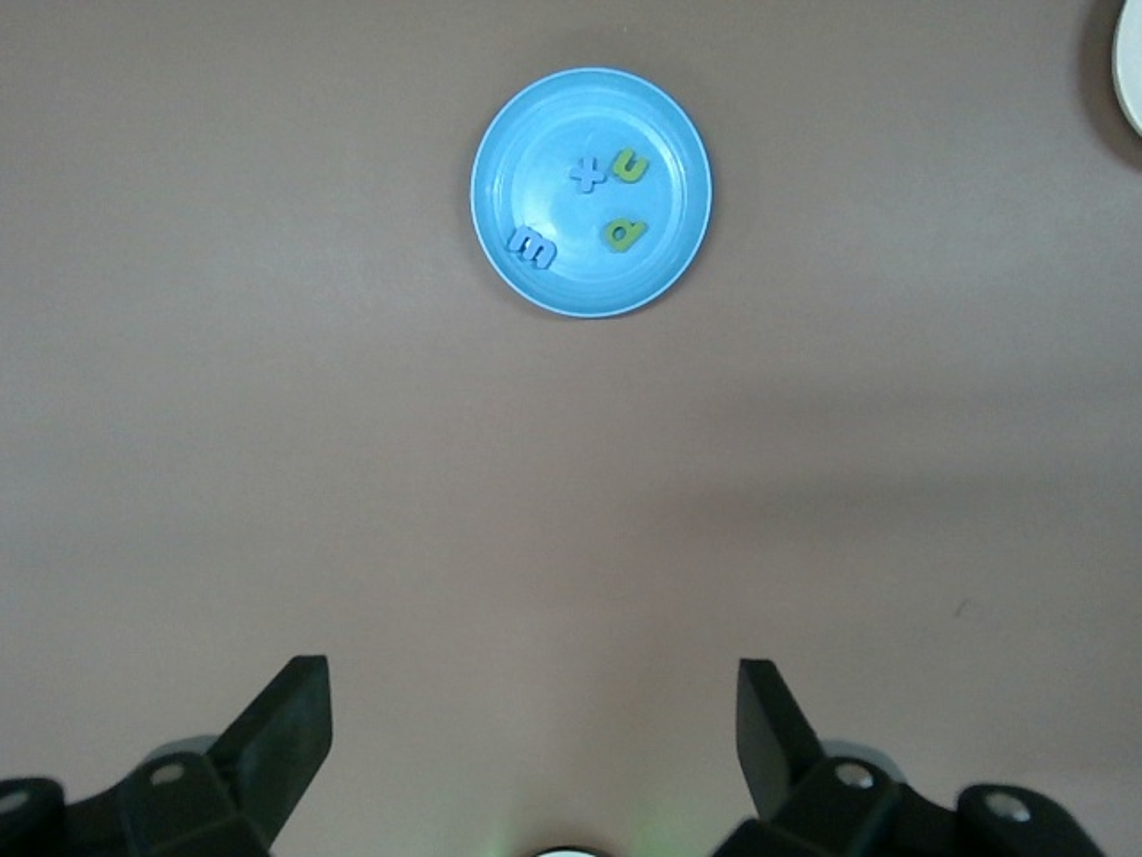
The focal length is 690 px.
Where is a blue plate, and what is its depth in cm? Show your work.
Pixel: (593, 188)
Endpoints: (504, 278), (677, 105)
Span in the image = √((677 − 504)² + (278 − 105)²) = 245 px
Actual span ≈ 19.8 cm
Distance from the camera = focal length × actual span ÷ span in the image = 690 × 19.8 ÷ 245 = 55.8 cm
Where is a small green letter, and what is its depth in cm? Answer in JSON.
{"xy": [620, 232], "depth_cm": 59.2}
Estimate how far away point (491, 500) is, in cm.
64.2
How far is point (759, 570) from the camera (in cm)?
64.6
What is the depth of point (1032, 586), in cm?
64.1
